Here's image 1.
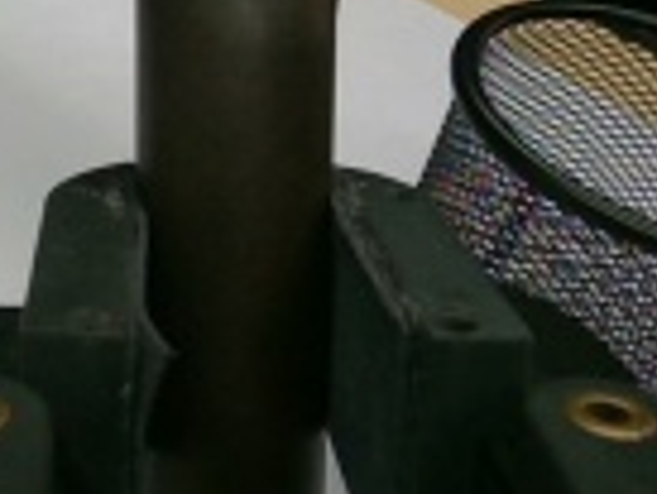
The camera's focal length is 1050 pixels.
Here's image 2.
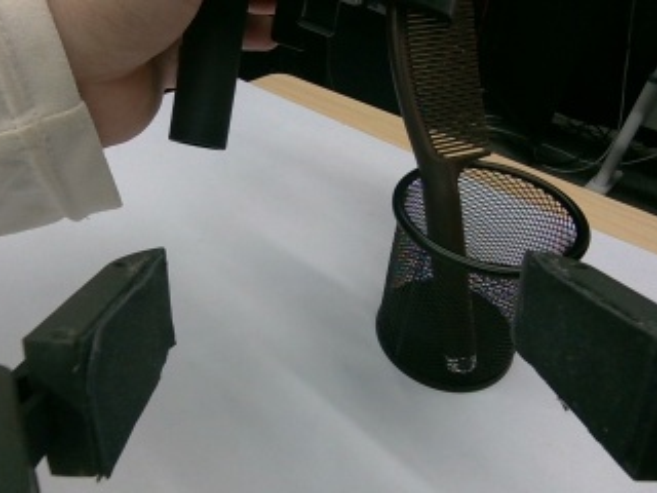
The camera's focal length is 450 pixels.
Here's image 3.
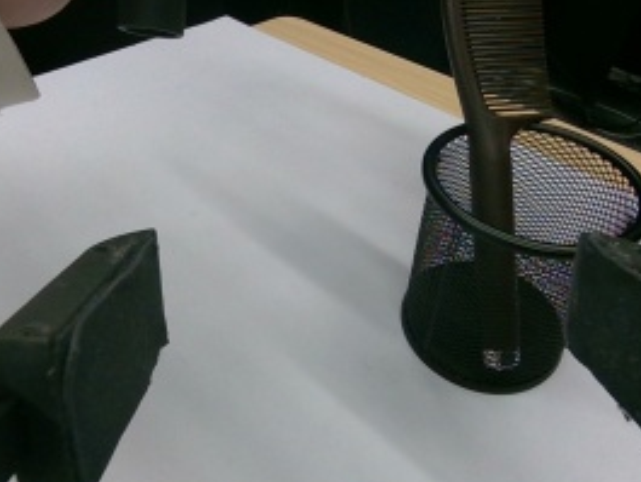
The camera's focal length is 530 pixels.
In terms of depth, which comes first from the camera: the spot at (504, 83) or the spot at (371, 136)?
spot at (504, 83)

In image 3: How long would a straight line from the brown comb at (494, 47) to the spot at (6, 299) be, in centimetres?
27.6

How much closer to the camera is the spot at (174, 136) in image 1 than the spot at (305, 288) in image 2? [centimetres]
22.7

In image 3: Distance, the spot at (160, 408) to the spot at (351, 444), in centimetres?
8.7

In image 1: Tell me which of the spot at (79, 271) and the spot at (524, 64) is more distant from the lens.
spot at (524, 64)

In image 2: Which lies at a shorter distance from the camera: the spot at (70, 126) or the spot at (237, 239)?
spot at (70, 126)

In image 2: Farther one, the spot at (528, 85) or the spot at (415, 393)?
spot at (528, 85)

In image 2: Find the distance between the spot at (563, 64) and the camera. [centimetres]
142.2

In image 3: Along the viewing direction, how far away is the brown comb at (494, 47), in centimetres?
22.6

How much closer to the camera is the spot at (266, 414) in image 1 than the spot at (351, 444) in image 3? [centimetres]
14.6

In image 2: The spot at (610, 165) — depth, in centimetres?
150.9

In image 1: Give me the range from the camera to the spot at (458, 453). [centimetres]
7.4

